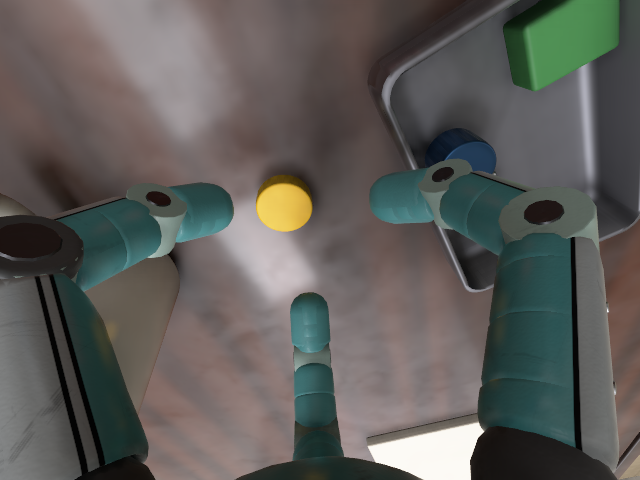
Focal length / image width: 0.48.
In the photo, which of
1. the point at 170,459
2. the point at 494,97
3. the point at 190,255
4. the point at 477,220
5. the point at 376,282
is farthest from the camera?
the point at 170,459

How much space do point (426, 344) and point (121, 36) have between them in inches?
10.34

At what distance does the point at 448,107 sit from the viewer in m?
0.143

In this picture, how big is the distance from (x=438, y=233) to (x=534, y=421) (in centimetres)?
11.8

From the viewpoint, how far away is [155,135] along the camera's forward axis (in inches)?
5.60

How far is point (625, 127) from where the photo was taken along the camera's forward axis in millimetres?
136

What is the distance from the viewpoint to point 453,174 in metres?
0.096

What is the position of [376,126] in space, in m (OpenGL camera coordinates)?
(0.026, 0.053, -0.149)

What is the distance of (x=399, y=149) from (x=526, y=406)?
0.350ft

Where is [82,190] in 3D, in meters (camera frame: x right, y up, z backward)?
(-0.114, 0.024, -0.154)

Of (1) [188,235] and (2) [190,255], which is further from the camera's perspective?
(2) [190,255]

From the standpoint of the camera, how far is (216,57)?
0.127 meters

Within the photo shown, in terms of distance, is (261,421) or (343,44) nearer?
(343,44)

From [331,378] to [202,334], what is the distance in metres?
0.121

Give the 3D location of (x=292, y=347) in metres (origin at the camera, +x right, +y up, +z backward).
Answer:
(-0.021, -0.081, -0.242)

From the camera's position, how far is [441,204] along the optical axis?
0.311 ft

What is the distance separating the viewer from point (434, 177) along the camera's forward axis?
0.325 feet

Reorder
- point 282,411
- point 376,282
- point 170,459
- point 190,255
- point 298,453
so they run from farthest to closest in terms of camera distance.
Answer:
point 170,459, point 282,411, point 376,282, point 190,255, point 298,453

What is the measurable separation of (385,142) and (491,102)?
0.049 meters

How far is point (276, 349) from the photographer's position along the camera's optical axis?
0.241 meters

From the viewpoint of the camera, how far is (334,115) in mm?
144

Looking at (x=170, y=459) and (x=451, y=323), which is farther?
(x=170, y=459)

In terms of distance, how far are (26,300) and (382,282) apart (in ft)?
0.592
